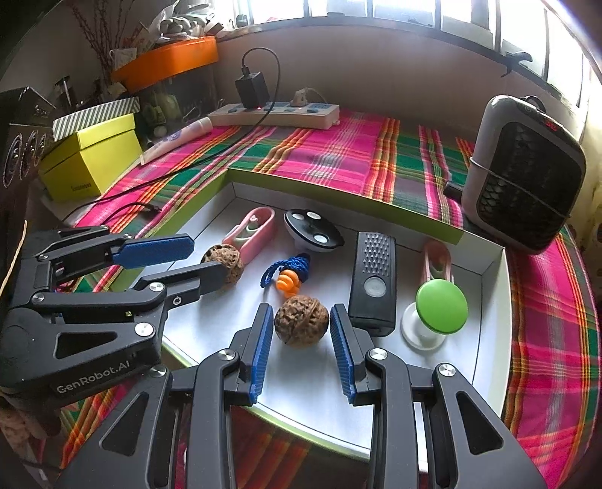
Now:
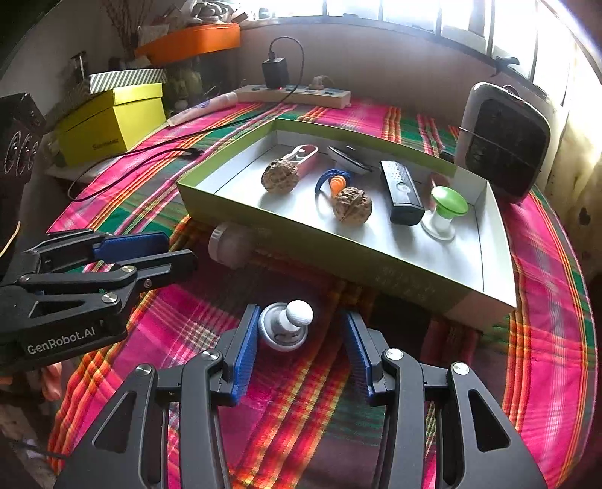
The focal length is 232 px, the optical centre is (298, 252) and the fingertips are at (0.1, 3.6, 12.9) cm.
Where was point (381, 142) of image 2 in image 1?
[359, 199]
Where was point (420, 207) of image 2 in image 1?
[395, 322]
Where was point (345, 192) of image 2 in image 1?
[292, 303]
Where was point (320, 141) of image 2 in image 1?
[281, 198]
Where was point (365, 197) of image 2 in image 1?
[320, 310]
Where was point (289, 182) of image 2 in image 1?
[229, 278]
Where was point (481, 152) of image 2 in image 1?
[497, 196]
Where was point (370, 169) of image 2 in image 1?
[341, 242]
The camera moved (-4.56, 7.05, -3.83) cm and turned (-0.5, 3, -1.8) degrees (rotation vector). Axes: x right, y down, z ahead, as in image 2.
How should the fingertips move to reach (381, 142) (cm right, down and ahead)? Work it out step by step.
Match in image 1: (359, 199)
Lens distortion: too large to triangulate
Depth by eye: about 19.9 cm
Right of the camera: about 8.1 cm
Down from the camera: about -10.8 cm
Offset = (right, down, depth) - fingertips = (8.1, -10.8, 19.9) - (0.1, 3.6, 12.9) = (8.0, -14.4, 7.0) cm
Is that point where the fingertips would close? no
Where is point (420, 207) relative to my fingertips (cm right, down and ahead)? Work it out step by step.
Match in image 1: (395, 322)
Lens distortion: too large to triangulate
Depth by eye: about 15.2 cm
Right of the camera: about 9.0 cm
Down from the camera: about -3.3 cm
Offset = (right, down, depth) - fingertips = (9.0, -3.3, 15.2) - (0.1, 3.6, 12.9) = (8.9, -6.9, 2.3) cm
Is that point where the fingertips would close? no
